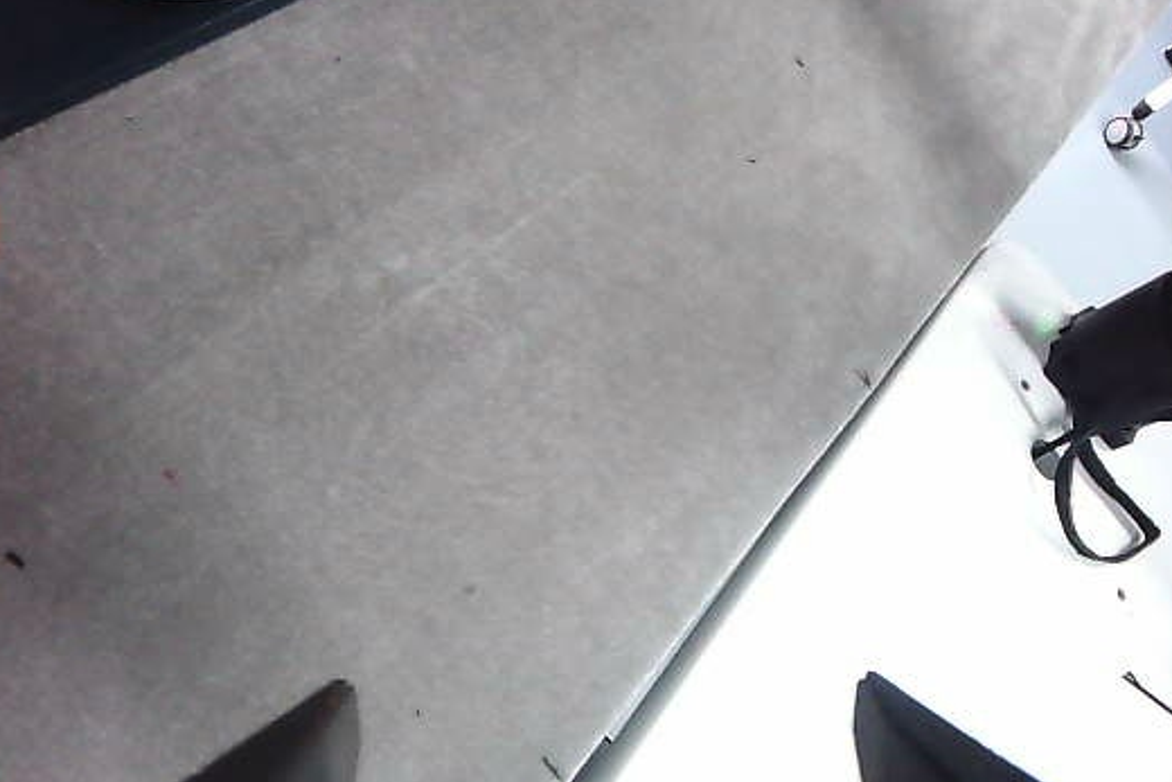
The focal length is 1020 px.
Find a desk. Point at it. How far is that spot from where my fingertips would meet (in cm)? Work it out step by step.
Where the fingertips would meet: pixel (618, 704), depth ≈ 12.3 cm
Desk: pixel (438, 323), depth ≈ 34.3 cm
Forward = object depth - fingertip depth = 34.3 - 12.3 = 22.0 cm
Right of the fingertips ≈ -5.9 cm
Down from the fingertips ≈ -7.5 cm
Distance = √(forward² + right² + down²) = √(22.0² + (-5.9)² + (-7.5)²) = 24.0 cm
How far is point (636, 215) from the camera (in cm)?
40.4
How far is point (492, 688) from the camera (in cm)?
31.2
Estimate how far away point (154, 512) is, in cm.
28.0
